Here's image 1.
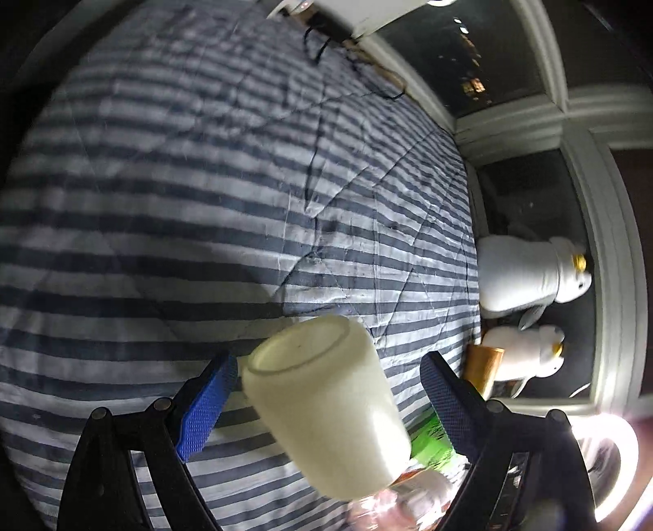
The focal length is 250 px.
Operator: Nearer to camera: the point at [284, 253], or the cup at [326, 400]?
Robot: The cup at [326, 400] is nearer the lens.
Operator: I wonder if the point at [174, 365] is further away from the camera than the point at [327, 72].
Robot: nope
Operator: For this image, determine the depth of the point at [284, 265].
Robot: Somewhere near 16.3 centimeters.
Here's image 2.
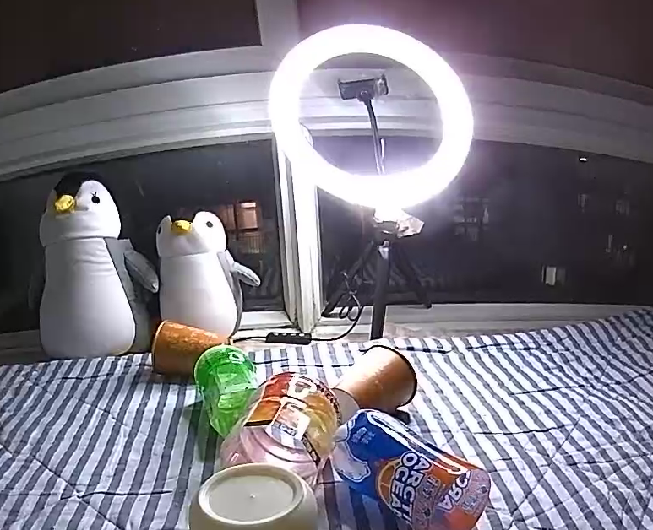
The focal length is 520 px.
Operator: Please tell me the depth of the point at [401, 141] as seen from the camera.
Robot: 77.6 centimeters.
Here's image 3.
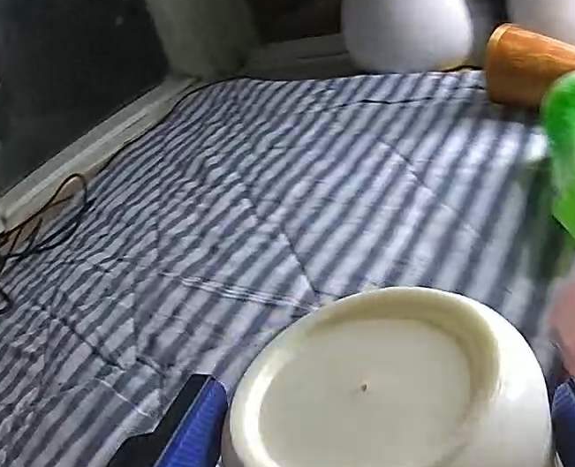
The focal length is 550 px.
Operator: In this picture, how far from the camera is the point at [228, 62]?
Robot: It's roughly 87.0 centimeters from the lens.
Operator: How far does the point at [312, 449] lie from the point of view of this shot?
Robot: Looks like 9.8 centimeters.
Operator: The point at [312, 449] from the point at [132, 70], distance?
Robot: About 83.4 centimeters.
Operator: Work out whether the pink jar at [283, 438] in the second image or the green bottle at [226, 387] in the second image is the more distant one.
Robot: The green bottle lies farther out.
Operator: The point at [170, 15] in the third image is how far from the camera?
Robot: I'd say 81.8 centimeters.
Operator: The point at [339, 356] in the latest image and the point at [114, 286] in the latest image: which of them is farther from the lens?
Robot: I'd go with the point at [114, 286] in the latest image.
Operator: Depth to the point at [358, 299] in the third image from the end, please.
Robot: Roughly 20.7 centimeters from the viewpoint.
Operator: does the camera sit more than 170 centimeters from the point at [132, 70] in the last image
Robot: nope
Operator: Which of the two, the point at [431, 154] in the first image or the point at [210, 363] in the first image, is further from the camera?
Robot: Looks like the point at [431, 154] in the first image.
